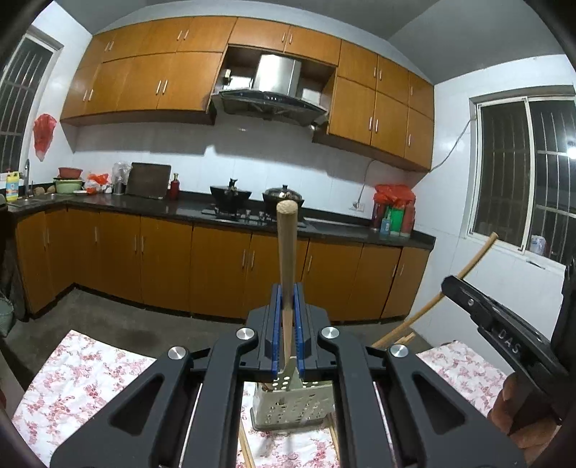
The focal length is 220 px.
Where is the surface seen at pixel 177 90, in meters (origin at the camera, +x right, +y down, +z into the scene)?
(-0.818, -1.060, 1.249)

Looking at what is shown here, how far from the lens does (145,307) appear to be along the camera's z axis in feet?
4.582

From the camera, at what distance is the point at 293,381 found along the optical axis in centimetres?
29.2

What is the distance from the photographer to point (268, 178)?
1.896 m

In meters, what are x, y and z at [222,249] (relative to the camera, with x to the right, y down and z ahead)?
(-0.416, 0.102, 1.378)

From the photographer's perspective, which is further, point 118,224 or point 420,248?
point 420,248

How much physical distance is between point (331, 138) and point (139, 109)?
5.132ft

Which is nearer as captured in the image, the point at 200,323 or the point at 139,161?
the point at 200,323

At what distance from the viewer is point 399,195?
1923 millimetres

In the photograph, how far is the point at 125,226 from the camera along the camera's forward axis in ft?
3.970

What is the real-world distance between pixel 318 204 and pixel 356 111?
0.915 m

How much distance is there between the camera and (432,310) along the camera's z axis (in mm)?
1571

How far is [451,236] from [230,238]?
5.740 feet

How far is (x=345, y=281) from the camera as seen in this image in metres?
1.601

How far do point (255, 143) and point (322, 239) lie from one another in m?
1.024

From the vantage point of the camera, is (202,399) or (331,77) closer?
(202,399)

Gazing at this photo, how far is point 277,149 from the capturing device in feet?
6.097

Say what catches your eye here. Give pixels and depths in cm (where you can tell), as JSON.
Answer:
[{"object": "holder", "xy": [293, 403], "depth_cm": 25.4}, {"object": "counter", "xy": [187, 207]}, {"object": "cloth-covered table", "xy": [83, 374]}]
